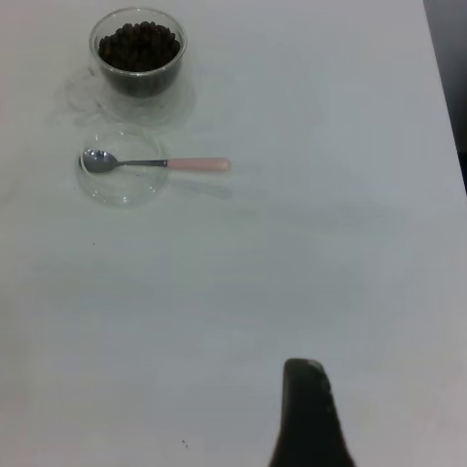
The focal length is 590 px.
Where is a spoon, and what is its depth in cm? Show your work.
Pixel: (99, 161)
Opposite edges: (81, 160), (228, 170)
Apparent size = √((228 − 81)² + (170 − 160)²) = 147 px
True size ≈ 13.8 cm
Distance from the camera = focal length × true size / apparent size = 590 × 13.8 / 147 = 55.4 cm
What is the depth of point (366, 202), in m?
0.54
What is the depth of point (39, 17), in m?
0.66
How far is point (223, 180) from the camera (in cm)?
55.4
